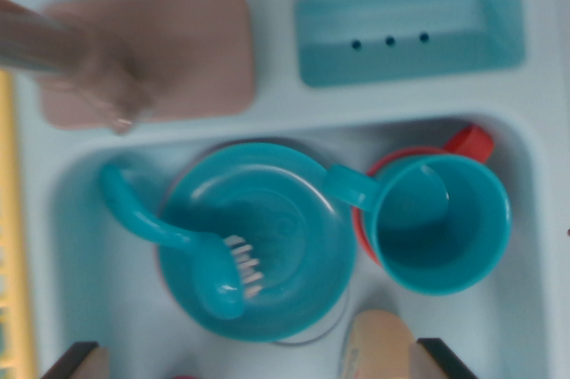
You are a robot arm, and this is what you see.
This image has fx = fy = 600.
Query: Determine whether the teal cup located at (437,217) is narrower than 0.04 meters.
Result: No.
